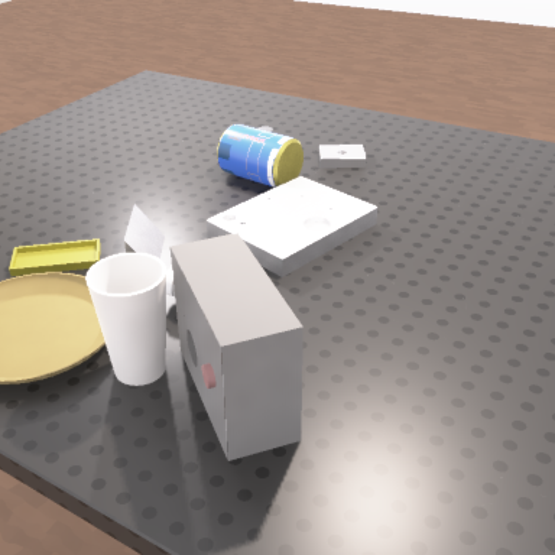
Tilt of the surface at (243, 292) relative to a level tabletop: 0 deg
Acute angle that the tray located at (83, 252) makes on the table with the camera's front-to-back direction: 80 deg
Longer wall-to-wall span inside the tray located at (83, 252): 4 inches
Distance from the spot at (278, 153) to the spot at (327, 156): 5 inches
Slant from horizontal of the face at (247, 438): 90 deg
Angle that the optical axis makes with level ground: 34 deg
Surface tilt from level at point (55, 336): 0 deg
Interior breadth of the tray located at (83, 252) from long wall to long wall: 2 inches
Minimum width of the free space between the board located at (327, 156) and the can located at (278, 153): 2 inches
